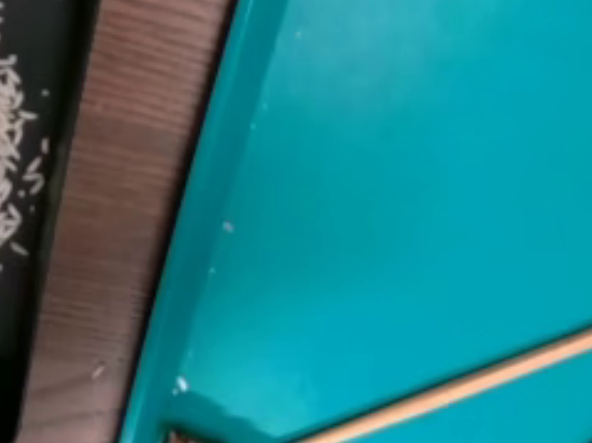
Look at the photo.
(1) What's the distance to the point at [345, 48] from the camera position?
Options: 147 millimeters | 280 millimeters
Solution: 280 millimeters
(2) Quick one: depth of the point at [226, 28]?
Options: 426 millimeters | 176 millimeters | 274 millimeters | 113 millimeters
Solution: 274 millimeters
(3) Estimate the camera's range to the point at [286, 157].
Options: 145 millimeters | 204 millimeters | 287 millimeters
Solution: 287 millimeters
(4) Taking depth into account, what's the distance between the point at [518, 147] and the point at [286, 157]?
Options: 30 millimeters | 51 millimeters | 87 millimeters
Solution: 87 millimeters
(5) Give me the range from the camera to the point at [362, 6].
Options: 278 millimeters | 146 millimeters | 526 millimeters | 996 millimeters
Solution: 278 millimeters
(6) For this image, determine the depth of the point at [283, 223].
Options: 293 millimeters | 586 millimeters
Solution: 293 millimeters
(7) What's the depth to the point at [518, 147]?
Options: 79 millimeters | 299 millimeters | 153 millimeters
Solution: 299 millimeters
(8) I want to know how far the point at [548, 238] is from the camera.
Options: 489 millimeters | 125 millimeters | 310 millimeters | 197 millimeters
Solution: 310 millimeters
